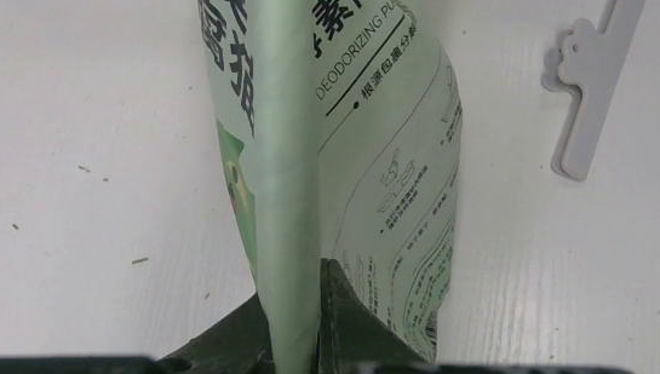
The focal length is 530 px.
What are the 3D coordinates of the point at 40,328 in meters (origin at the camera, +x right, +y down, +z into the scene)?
(-0.189, 0.093, 0.339)

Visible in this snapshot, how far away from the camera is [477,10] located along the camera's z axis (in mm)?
365

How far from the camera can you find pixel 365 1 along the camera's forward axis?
0.526 feet

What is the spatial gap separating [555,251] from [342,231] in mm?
203

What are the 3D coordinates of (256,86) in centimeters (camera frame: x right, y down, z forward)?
(-1.3, -1.8, 9.3)

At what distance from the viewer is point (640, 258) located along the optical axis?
0.318m

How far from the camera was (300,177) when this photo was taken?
93mm

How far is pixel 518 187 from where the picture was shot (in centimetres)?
33.4

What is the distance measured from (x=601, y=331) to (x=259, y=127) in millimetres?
296

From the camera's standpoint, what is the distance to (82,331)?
0.336 meters

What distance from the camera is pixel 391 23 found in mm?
173

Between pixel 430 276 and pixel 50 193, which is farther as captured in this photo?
pixel 50 193

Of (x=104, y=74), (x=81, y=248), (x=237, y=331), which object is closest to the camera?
(x=237, y=331)

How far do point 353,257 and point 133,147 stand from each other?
0.235 m

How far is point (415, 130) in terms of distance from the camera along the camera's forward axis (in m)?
0.202

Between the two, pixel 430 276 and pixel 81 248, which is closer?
pixel 430 276

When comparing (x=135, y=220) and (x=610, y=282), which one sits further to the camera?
(x=135, y=220)

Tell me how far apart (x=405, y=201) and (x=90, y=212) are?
241 mm

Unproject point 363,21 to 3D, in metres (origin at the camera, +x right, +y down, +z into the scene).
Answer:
(0.010, -0.050, 0.161)

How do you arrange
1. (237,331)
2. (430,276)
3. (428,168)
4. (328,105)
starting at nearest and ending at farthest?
(237,331) < (328,105) < (428,168) < (430,276)

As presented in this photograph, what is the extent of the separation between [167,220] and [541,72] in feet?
0.878

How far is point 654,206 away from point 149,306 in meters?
0.326

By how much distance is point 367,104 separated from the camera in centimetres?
17.3
